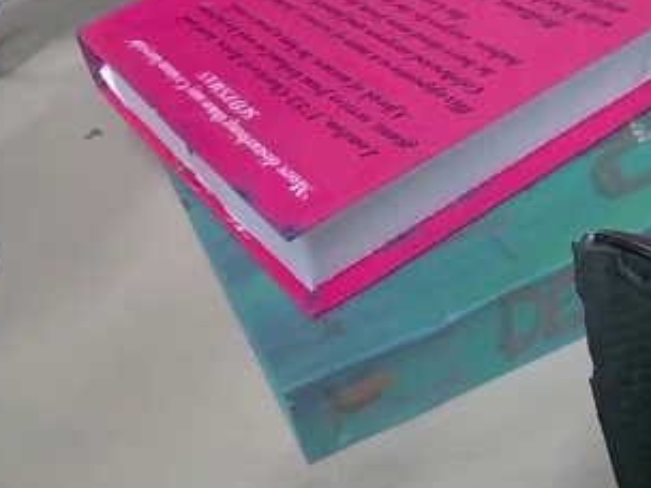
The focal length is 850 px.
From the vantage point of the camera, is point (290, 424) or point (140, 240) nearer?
point (290, 424)

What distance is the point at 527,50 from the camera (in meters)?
0.255

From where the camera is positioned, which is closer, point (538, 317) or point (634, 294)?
point (634, 294)

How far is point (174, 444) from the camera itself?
248 mm

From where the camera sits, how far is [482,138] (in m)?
0.238

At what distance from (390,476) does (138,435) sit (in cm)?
7.5

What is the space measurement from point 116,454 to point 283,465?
0.167 feet

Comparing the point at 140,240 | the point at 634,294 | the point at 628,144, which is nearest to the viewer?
the point at 634,294

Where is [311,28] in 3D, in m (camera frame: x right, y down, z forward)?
(-0.005, -0.073, 0.287)

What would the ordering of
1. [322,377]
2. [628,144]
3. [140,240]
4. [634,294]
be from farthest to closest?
[140,240] → [628,144] → [322,377] → [634,294]

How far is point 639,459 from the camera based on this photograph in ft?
0.302

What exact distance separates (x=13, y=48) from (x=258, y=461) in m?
0.301

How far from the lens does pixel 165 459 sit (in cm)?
24.5

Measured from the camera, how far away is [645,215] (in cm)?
24.3

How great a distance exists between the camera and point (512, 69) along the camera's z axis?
0.251 meters

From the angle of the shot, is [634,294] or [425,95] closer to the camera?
[634,294]

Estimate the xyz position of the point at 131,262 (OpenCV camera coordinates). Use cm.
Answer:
(-7.2, 0.7, 30.9)

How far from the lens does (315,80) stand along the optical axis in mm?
264

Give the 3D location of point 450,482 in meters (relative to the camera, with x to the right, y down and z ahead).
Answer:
(0.031, 0.060, 0.226)

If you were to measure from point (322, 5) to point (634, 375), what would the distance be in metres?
0.228

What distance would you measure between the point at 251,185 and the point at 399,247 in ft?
0.144

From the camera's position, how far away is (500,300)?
9.13 inches

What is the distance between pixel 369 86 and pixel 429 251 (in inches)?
2.09
